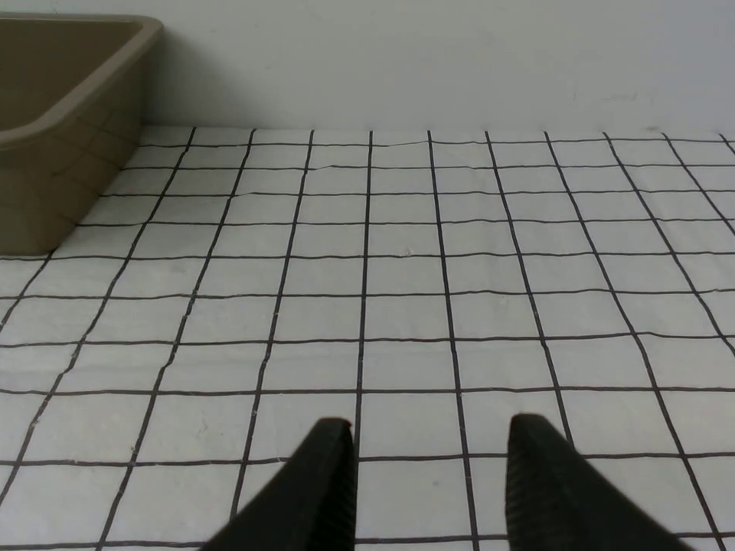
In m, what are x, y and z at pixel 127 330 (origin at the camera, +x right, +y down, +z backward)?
(-0.126, 0.029, -0.376)

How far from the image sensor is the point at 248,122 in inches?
23.09

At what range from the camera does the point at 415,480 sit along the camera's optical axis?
0.290 m

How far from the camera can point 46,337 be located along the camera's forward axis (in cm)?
37.4

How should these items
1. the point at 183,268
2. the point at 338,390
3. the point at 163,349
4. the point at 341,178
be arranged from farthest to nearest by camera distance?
the point at 341,178 → the point at 183,268 → the point at 163,349 → the point at 338,390

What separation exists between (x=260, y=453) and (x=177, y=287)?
13.9 centimetres

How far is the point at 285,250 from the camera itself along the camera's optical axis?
43.7cm

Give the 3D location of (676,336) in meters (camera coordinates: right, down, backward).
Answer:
(0.164, 0.032, -0.361)

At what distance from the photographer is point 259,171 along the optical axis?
1.721 ft

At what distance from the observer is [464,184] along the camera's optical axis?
0.504 metres

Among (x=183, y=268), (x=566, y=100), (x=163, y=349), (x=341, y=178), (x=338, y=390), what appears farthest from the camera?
(x=566, y=100)

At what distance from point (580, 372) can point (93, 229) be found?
317 millimetres

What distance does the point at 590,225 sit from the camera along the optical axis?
454 mm

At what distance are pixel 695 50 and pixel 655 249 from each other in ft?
0.651

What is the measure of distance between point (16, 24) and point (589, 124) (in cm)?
44.7

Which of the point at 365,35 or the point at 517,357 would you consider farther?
the point at 365,35

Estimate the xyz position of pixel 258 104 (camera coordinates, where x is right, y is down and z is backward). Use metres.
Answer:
(-0.088, -0.140, -0.577)

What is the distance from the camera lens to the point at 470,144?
0.558 m

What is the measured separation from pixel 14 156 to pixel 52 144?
0.084 feet

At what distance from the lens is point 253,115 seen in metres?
0.583

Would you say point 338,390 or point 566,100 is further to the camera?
point 566,100

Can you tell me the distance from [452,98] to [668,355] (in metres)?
0.296

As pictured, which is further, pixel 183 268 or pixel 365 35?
pixel 365 35
